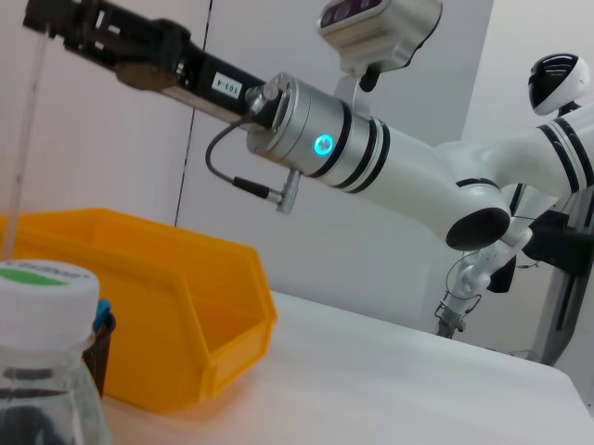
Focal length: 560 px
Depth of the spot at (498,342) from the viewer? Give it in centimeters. 243.7
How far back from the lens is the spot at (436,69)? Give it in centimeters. 78.2
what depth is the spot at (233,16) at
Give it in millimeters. 841
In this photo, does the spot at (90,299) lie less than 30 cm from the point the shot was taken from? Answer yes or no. Yes.
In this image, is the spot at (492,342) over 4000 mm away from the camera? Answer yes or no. No.
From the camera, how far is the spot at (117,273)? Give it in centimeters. 42.5
